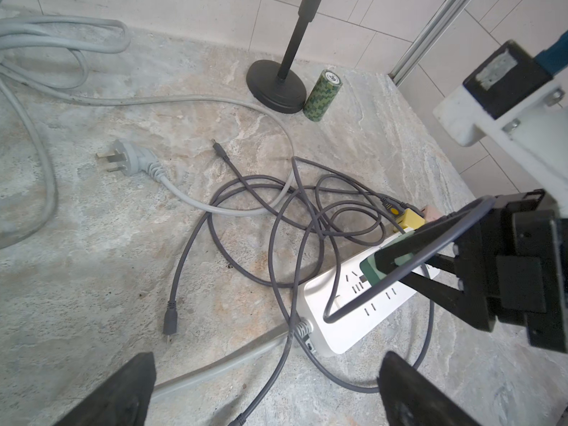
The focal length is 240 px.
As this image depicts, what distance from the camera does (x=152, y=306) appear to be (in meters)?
0.204

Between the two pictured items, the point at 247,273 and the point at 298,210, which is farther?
the point at 298,210

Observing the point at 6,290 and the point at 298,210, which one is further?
the point at 298,210

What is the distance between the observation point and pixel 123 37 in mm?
331

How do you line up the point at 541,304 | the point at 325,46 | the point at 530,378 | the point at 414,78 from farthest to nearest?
the point at 414,78, the point at 325,46, the point at 530,378, the point at 541,304

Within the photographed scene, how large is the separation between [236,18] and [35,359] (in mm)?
528

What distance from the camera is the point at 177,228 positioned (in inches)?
9.69

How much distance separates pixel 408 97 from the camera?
0.715 meters

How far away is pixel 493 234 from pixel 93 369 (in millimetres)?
287

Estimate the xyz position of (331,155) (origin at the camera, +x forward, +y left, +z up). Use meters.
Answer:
(0.419, -0.078, 0.091)

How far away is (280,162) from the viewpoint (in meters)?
0.358

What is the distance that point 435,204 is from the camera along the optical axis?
47.7 cm

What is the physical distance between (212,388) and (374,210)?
301 mm

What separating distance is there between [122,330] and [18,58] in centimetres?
31.5

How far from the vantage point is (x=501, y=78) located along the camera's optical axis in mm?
156

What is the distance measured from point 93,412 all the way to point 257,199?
254mm

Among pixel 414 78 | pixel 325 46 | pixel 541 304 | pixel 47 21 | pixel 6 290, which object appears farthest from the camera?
pixel 414 78

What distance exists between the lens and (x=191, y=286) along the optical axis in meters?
0.226

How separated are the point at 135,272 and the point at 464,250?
0.258 m

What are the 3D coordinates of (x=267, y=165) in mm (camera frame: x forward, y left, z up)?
(343, 26, 63)

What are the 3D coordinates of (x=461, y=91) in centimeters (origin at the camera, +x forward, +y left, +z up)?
(17.2, -11.6, 7.4)

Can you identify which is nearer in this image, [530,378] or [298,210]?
[298,210]

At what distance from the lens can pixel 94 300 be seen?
0.615ft
